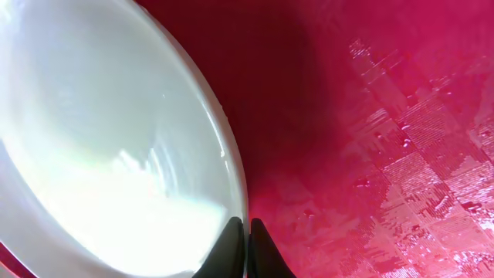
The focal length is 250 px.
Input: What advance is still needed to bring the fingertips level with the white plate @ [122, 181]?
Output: 3.9 centimeters
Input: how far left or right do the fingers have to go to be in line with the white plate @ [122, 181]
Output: left 6.5 centimeters
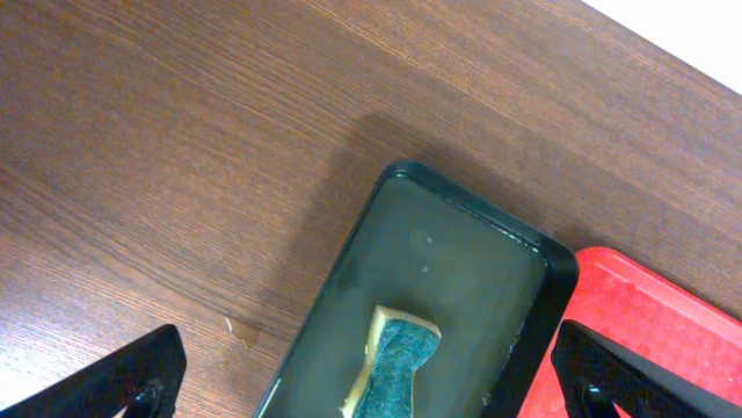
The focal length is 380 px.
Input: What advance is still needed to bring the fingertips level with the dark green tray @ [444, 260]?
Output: 20.9 centimeters
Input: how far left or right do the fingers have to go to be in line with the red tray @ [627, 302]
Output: right 24.8 centimeters
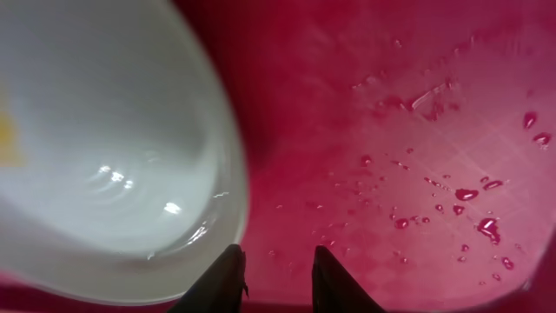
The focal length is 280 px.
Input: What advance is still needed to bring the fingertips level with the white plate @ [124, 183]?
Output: 4.2 centimeters
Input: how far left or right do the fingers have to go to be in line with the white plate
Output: left 7.1 centimeters
